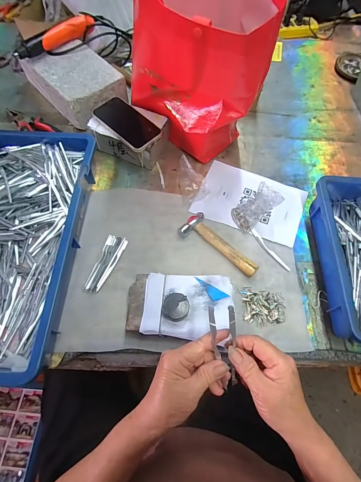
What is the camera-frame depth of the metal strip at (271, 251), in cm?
50.3
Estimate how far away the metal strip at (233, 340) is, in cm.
30.6
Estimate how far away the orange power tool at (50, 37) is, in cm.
61.4
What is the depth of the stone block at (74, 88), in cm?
62.9
